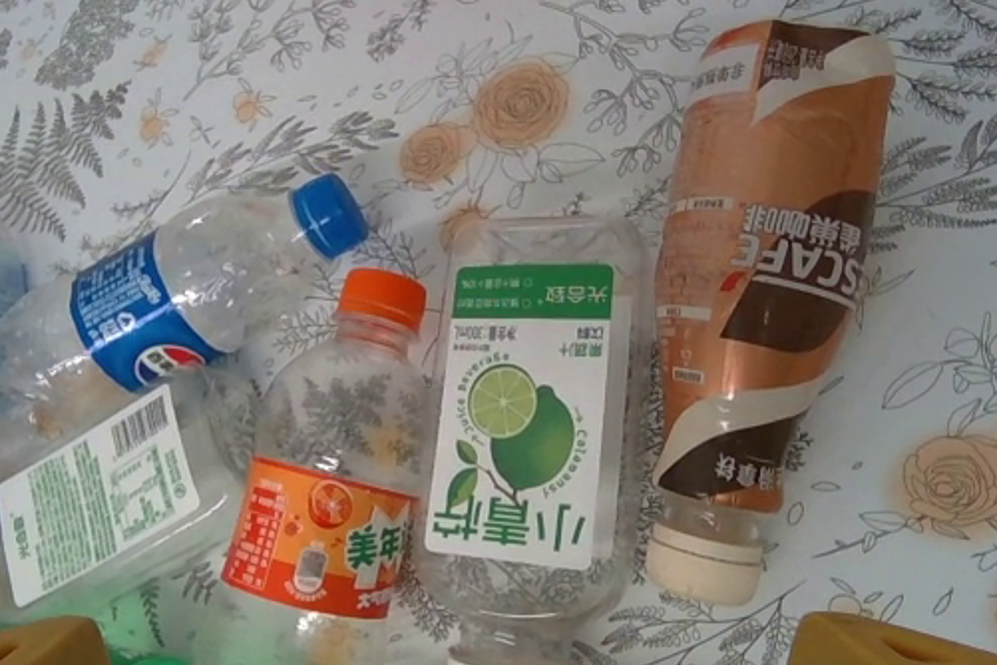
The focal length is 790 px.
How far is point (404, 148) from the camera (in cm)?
33.1
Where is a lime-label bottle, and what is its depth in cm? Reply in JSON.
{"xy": [520, 441], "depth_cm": 23.9}
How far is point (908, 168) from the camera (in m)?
0.253
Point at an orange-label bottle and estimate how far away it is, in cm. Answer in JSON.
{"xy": [327, 530], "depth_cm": 24.3}
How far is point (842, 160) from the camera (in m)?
0.207
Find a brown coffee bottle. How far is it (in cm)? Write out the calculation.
Location: (761, 273)
Opposite edges: (711, 602), (799, 25)
Apparent size = √((799 − 711)² + (602 − 25)²) = 584 px
True size ≈ 16.1 cm
Distance from the camera = focal length × true size / apparent size = 790 × 16.1 / 584 = 21.8 cm
